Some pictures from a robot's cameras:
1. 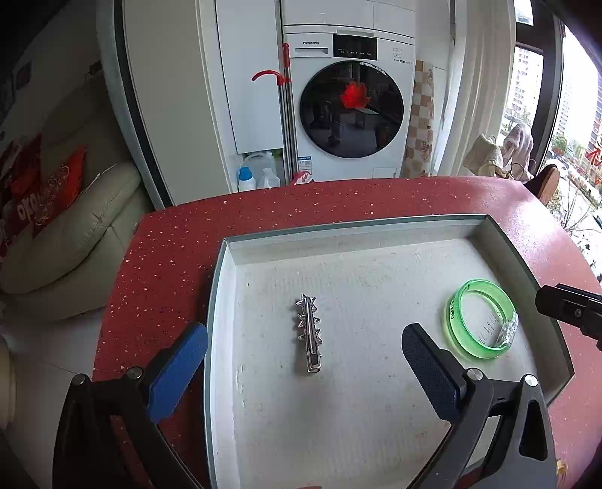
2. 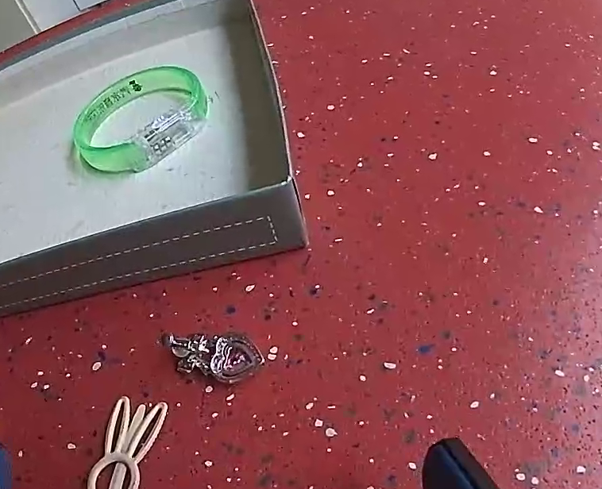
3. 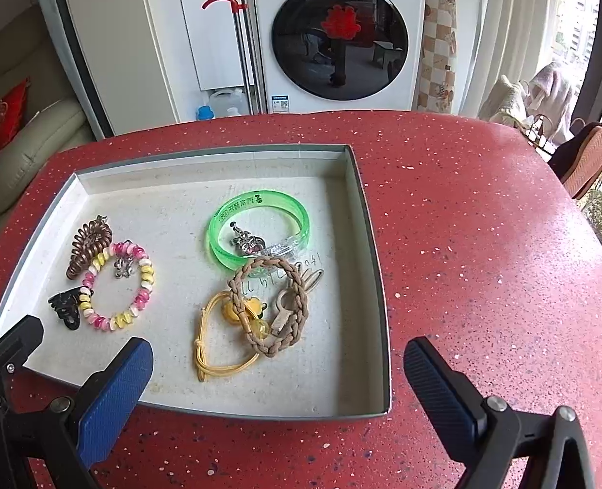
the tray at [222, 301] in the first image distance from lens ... 16.8 cm
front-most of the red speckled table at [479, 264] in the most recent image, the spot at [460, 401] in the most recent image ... The spot at [460, 401] in the most recent image
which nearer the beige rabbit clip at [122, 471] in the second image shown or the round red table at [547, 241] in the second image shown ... The beige rabbit clip
